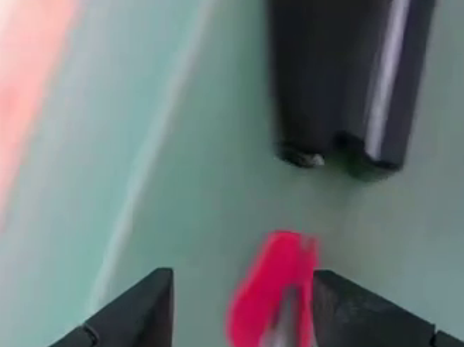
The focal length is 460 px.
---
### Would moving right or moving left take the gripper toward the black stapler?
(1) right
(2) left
(1) right

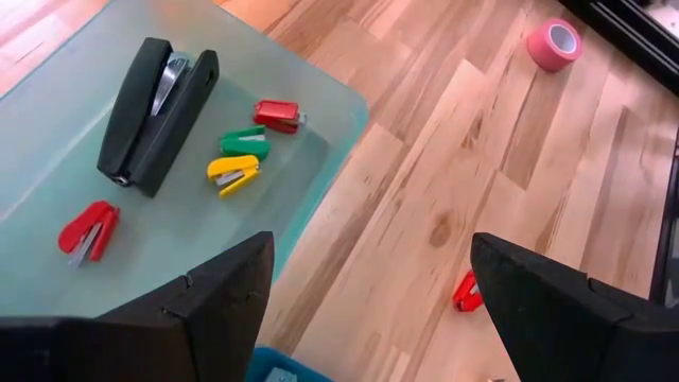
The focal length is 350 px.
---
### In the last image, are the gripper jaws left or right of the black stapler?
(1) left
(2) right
(2) right

